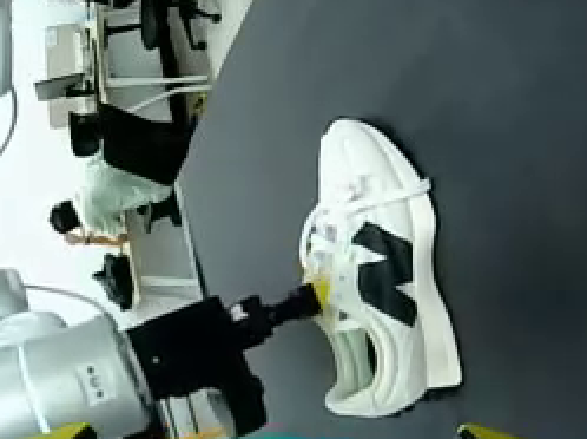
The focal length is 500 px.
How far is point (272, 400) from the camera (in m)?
0.94
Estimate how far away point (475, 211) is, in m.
0.40
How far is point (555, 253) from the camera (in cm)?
32.5
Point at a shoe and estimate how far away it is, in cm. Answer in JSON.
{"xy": [368, 232], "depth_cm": 44.1}
